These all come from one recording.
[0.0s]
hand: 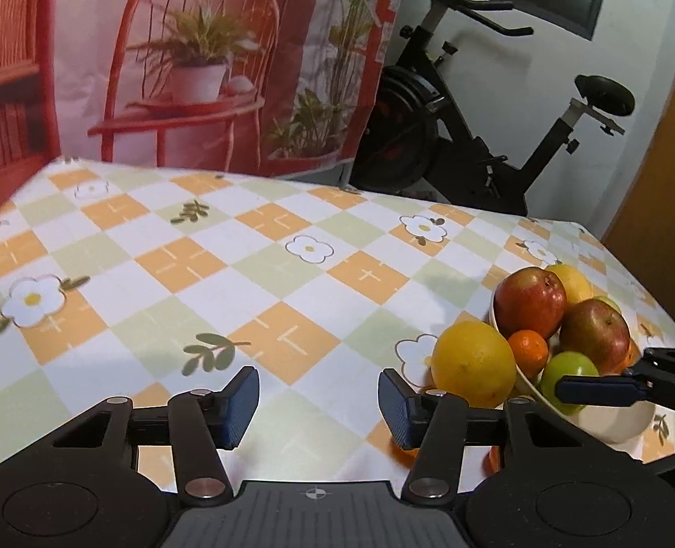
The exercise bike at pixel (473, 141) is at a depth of one hundred four centimetres.
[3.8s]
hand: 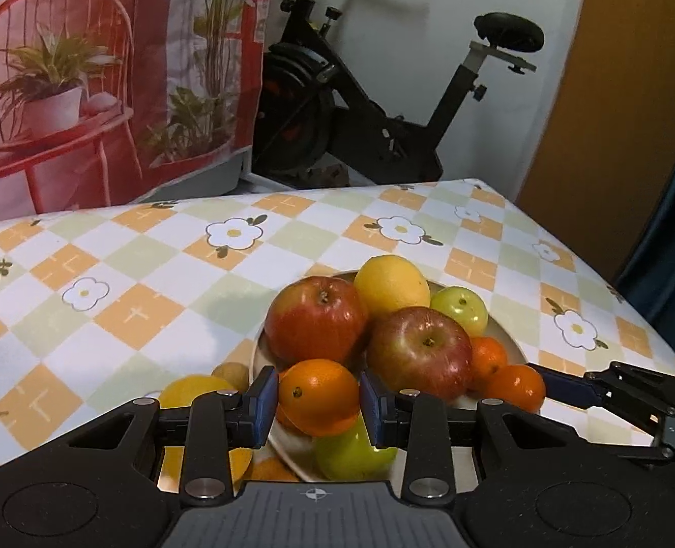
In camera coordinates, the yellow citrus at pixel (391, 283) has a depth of twenty-five centimetres.
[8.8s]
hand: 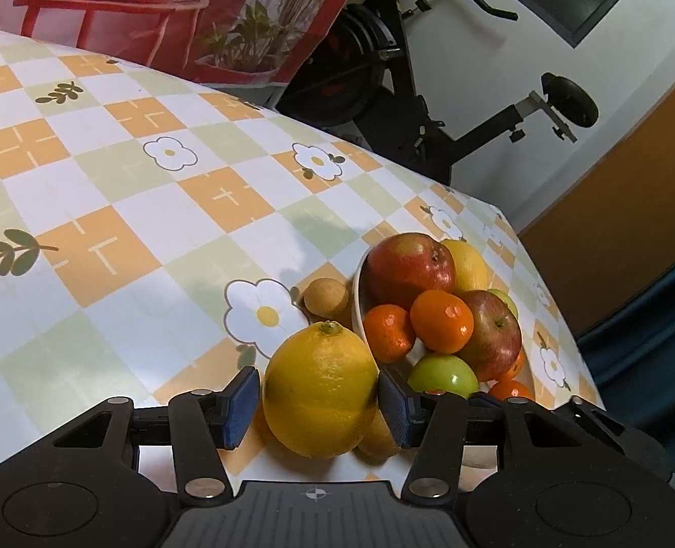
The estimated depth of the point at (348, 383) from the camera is fourteen centimetres.
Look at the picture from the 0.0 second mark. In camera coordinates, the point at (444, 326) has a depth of twenty-nine centimetres.
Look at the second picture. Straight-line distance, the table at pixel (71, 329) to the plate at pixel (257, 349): fifteen centimetres.
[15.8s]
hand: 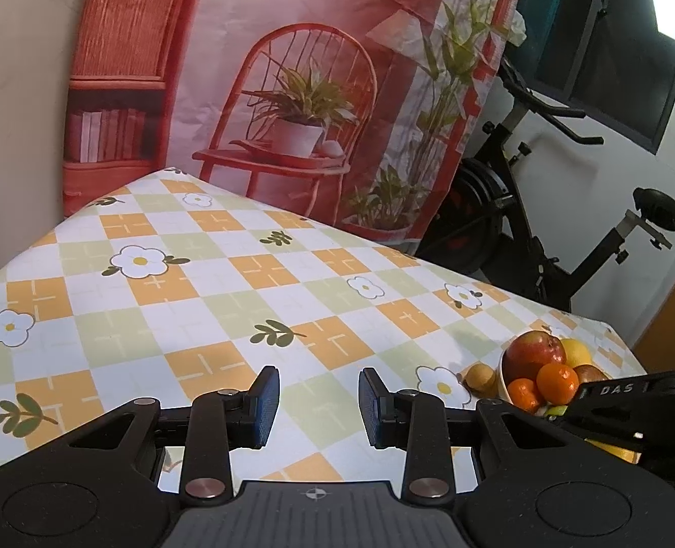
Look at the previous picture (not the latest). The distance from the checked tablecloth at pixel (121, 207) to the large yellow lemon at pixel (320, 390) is sixteen centimetres.
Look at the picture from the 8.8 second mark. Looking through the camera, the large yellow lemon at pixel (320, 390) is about fourteen centimetres away.
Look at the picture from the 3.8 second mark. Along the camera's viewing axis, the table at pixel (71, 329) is twenty-three centimetres out.
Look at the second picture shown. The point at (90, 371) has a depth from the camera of twenty-one centimetres.
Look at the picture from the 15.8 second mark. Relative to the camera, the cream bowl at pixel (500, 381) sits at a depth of thirty centimetres.
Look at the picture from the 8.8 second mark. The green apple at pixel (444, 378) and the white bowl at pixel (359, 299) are eight centimetres apart.
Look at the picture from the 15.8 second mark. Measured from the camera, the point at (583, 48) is one hundred twenty-three centimetres away.
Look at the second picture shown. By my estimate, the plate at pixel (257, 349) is twenty-three centimetres from the camera.
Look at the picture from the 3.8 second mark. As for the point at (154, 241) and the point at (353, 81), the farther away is the point at (353, 81).
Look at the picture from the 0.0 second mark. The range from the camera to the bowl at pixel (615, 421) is twenty-four centimetres.
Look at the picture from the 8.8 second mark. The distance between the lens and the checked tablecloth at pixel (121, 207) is twenty centimetres.
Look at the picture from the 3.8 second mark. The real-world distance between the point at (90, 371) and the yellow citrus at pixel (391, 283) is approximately twenty-one centimetres.
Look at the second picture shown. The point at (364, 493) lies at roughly six centimetres from the camera.
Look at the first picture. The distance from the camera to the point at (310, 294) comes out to twenty-nine centimetres.
